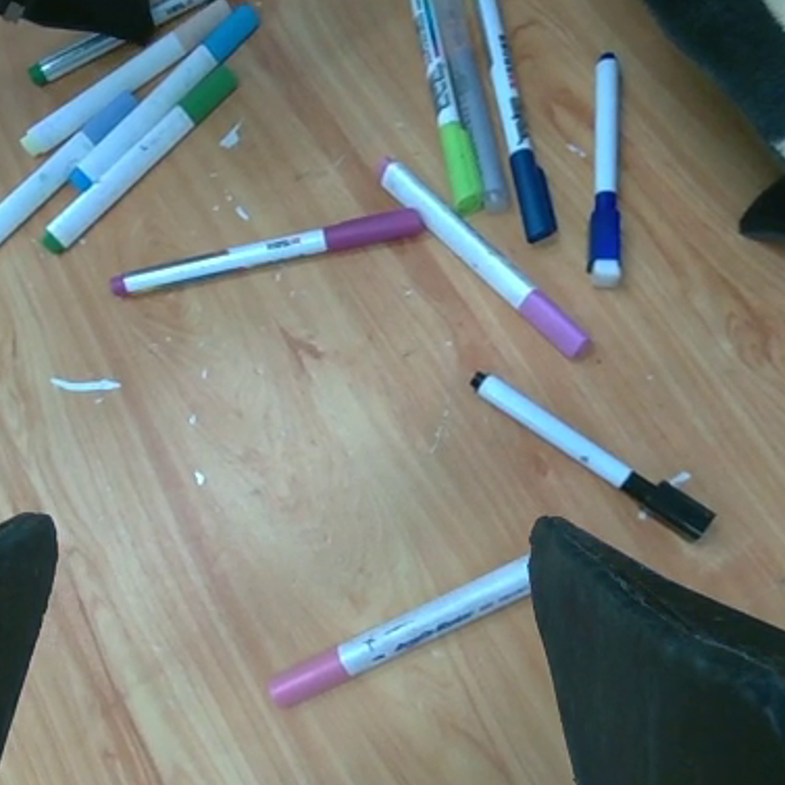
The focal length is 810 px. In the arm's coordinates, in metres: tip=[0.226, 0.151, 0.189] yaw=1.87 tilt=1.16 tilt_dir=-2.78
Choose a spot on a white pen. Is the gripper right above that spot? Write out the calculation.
White pen: pixel (665, 500)
Going straight down, the gripper lands at: (368, 611)
Gap right in the image ~ 0.112 m
Gap up in the image ~ 0.038 m
Image right, in the arm's axes = (cos(yaw), sin(yaw)) = (cos(1.87), sin(1.87)) = (-0.295, 0.956)
Image up, in the arm's axes = (-sin(yaw), cos(yaw)) = (-0.956, -0.295)
Move = gap right * image right + gap up * image up = 0.112 * (-0.295, 0.956) + 0.038 * (-0.956, -0.295) = (-0.069, 0.096) m
Goal = tip + move = (0.226, 0.151) + (-0.069, 0.096) = (0.157, 0.247) m
Distance to move = sqrt((-0.069)**2 + 0.096**2) = 0.118 m
Lined up (within 0.02 m)? 0.118 >= 0.02, so no
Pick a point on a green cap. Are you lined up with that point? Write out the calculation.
Green cap: pixel (200, 100)
Going straight down, the gripper lands at: (368, 611)
Gap right in the image ~ -0.076 m
Gap up in the image ~ 0.239 m
Image right, in the arm's axes = (cos(yaw), sin(yaw)) = (cos(1.87), sin(1.87)) = (-0.295, 0.956)
Image up, in the arm's axes = (-sin(yaw), cos(yaw)) = (-0.956, -0.295)
Move = gap right * image right + gap up * image up = -0.076 * (-0.295, 0.956) + 0.239 * (-0.956, -0.295) = (-0.206, -0.143) m
Goal = tip + move = (0.226, 0.151) + (-0.206, -0.143) = (0.020, 0.008) m
Distance to move = sqrt((-0.206)**2 + (-0.143)**2) = 0.251 m
Lined up (within 0.02 m)? 0.251 >= 0.02, so no
